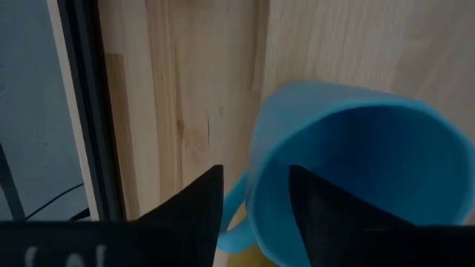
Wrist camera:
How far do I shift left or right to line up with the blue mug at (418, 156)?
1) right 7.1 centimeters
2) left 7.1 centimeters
1
